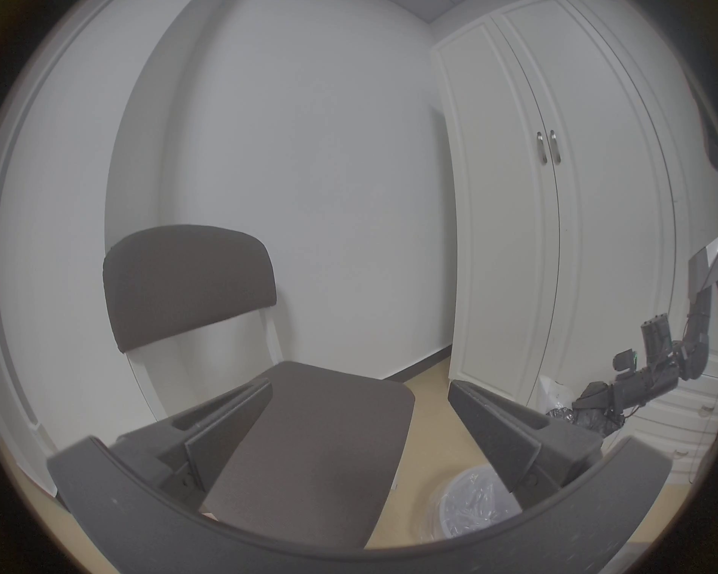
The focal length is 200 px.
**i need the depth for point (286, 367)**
It's 47.1 centimetres away.

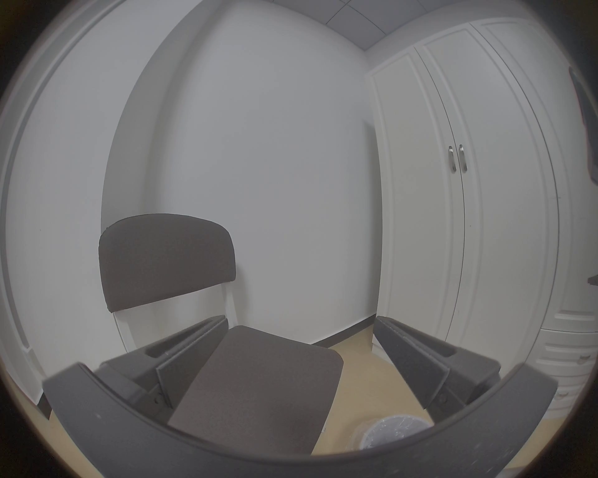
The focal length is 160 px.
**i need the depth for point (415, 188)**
It's 60.5 centimetres away.

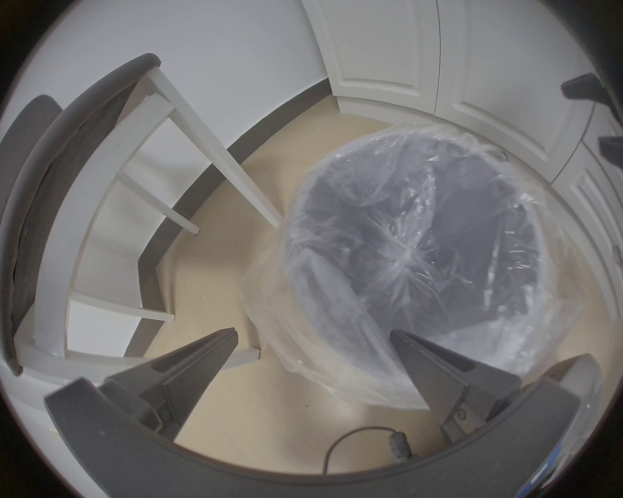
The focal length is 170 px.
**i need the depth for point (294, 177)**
It's 51.1 centimetres away.

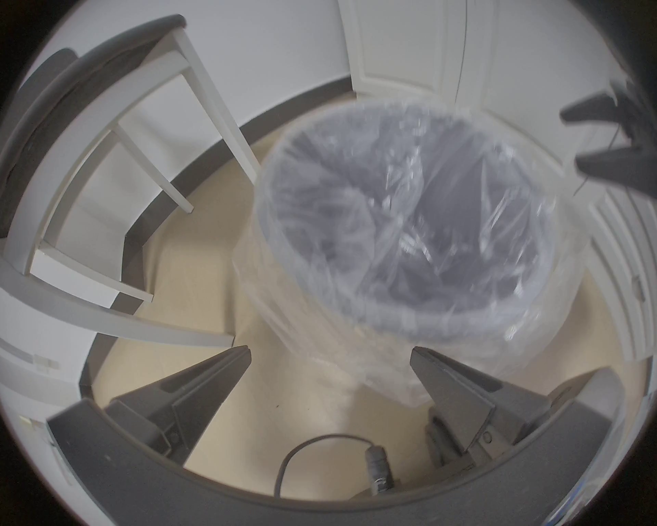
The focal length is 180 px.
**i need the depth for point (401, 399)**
It's 23.0 centimetres away.

